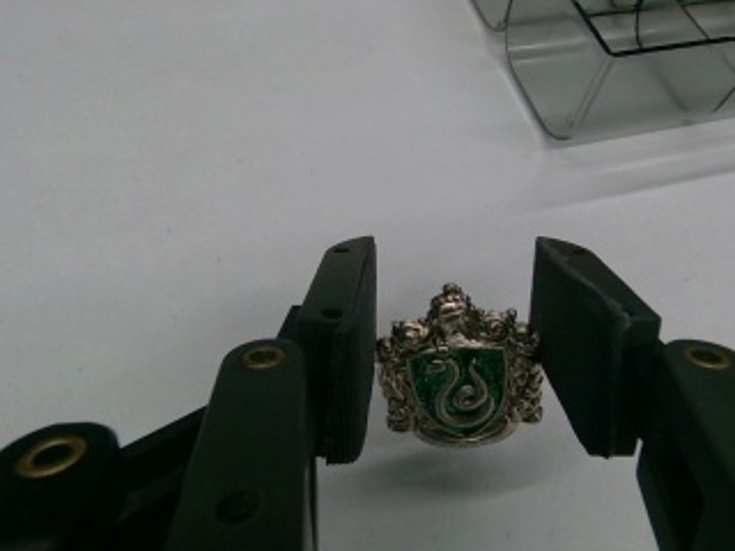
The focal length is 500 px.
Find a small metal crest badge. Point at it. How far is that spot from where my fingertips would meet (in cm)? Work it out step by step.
Where the fingertips would meet: pixel (465, 304), depth ≈ 11.2 cm
Small metal crest badge: pixel (458, 373), depth ≈ 9.7 cm
Forward = object depth - fingertip depth = 9.7 - 11.2 = -1.5 cm
Right of the fingertips ≈ -0.3 cm
Down from the fingertips ≈ 1.3 cm
Total distance = √(forward² + right² + down²) = √((-1.5)² + (-0.3)² + 1.3²) = 2.0 cm
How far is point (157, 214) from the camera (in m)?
0.155
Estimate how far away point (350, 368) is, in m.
0.079
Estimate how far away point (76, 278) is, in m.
0.143
